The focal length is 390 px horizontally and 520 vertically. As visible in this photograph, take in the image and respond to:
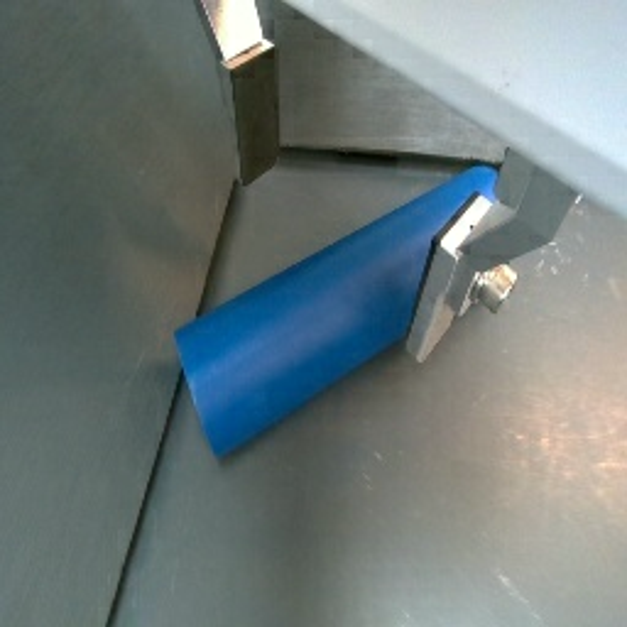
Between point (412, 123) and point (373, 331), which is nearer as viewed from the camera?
point (373, 331)

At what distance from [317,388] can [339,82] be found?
155 mm

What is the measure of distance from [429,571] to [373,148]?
0.584 ft

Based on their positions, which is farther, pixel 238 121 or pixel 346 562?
pixel 238 121

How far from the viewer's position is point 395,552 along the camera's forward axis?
0.137m

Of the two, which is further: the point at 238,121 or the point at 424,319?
the point at 238,121

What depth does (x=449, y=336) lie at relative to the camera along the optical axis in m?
0.181

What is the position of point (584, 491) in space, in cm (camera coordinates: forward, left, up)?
(14.6, -10.7, -5.1)

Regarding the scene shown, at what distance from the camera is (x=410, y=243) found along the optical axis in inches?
6.08

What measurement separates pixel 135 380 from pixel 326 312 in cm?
7.7

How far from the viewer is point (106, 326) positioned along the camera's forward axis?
0.473 feet

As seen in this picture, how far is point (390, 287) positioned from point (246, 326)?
56 millimetres

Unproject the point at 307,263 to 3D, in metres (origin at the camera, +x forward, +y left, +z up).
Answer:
(0.153, 0.000, 0.016)

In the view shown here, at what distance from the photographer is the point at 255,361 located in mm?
133

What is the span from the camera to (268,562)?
0.445 ft

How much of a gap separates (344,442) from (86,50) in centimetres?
16.8

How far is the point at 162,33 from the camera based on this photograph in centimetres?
20.5

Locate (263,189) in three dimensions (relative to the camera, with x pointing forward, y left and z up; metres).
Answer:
(0.232, 0.026, 0.057)

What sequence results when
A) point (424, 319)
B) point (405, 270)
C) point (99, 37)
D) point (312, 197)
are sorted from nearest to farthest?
point (424, 319)
point (405, 270)
point (99, 37)
point (312, 197)

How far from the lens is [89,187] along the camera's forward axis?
0.152m

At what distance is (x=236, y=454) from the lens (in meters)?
0.154

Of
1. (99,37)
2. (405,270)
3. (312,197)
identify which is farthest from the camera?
(312,197)

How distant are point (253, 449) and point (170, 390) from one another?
0.039 metres
